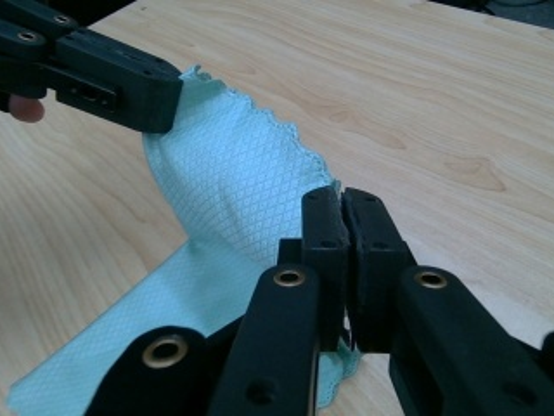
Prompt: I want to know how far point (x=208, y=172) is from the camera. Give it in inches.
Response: Around 5.3 inches.

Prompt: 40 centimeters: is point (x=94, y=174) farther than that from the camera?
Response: No.

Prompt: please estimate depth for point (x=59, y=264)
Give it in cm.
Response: Around 25.4 centimeters.

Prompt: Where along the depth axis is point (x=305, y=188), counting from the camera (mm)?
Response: Around 115 millimeters.

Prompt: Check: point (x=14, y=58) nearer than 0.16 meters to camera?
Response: Yes.

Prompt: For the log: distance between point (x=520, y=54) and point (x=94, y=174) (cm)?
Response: Around 34.4 centimeters.

